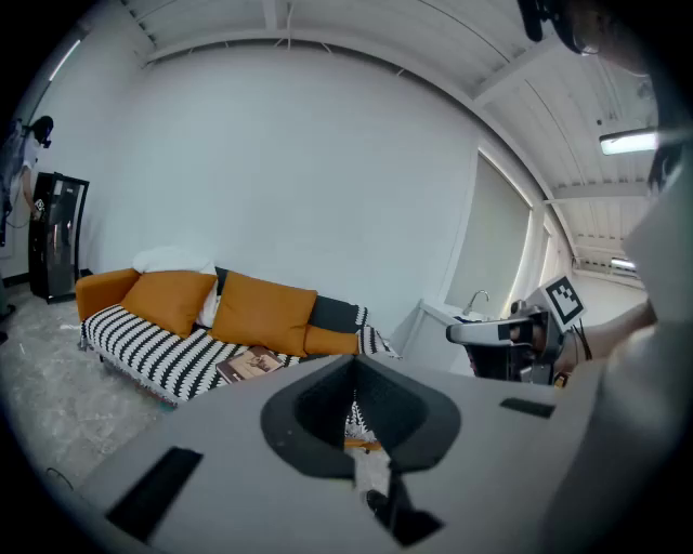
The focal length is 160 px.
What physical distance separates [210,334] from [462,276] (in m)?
1.835

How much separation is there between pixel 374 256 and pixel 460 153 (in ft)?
4.044

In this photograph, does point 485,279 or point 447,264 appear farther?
point 485,279

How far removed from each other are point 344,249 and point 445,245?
799 millimetres

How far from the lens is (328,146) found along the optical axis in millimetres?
901

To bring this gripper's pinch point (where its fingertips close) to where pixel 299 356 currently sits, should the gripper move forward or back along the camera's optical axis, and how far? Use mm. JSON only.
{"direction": "forward", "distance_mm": 668}

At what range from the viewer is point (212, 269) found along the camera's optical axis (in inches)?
32.77

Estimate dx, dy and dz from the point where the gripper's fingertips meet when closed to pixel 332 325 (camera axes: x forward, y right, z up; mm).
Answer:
(878, -108, -249)

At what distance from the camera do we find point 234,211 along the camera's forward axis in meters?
0.870

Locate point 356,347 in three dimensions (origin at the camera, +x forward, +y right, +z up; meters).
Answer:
(0.901, 0.045, -0.414)

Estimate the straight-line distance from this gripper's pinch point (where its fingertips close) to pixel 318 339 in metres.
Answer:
0.837

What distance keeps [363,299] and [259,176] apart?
3.484ft

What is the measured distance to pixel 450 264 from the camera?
1.204m

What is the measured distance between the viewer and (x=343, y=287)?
3.543 ft

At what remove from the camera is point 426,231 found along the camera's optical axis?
1.115m

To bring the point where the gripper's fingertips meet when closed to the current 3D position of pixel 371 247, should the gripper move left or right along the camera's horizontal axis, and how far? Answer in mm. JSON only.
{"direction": "right", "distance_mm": 144}

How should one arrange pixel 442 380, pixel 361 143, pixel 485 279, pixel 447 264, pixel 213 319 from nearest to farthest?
pixel 442 380
pixel 213 319
pixel 361 143
pixel 447 264
pixel 485 279

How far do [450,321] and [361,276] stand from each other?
649 millimetres

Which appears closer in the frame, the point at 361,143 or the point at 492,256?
the point at 361,143

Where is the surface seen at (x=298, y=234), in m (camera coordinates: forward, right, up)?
(0.974, -0.315, 0.265)

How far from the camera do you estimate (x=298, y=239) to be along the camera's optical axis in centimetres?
97.9

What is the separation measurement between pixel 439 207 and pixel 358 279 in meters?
0.829

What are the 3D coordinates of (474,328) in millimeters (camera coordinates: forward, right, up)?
(167, 155, -64)

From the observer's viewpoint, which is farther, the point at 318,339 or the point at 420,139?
the point at 420,139

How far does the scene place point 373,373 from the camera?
0.085 m

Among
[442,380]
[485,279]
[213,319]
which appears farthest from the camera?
[485,279]

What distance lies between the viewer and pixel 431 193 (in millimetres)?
1070
